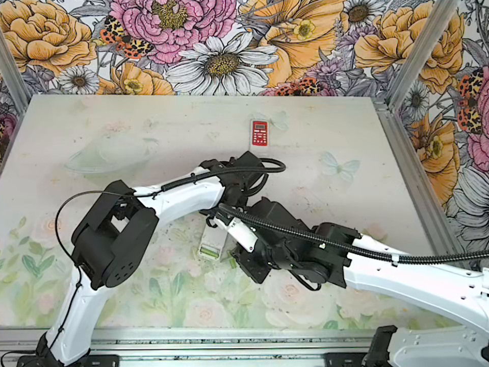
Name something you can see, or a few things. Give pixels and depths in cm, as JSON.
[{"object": "red white remote control", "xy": [259, 127], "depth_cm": 115.3}]
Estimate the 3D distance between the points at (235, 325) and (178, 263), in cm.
18.4
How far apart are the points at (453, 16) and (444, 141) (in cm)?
32.6
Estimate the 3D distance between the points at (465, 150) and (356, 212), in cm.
30.2
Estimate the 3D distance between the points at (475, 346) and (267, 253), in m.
0.298
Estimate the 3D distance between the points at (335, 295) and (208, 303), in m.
0.280
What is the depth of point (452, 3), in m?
0.983
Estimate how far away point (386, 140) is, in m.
1.151
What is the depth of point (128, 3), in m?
1.018
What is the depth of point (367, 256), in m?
0.514
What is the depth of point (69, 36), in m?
1.097
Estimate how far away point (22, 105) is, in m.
1.251
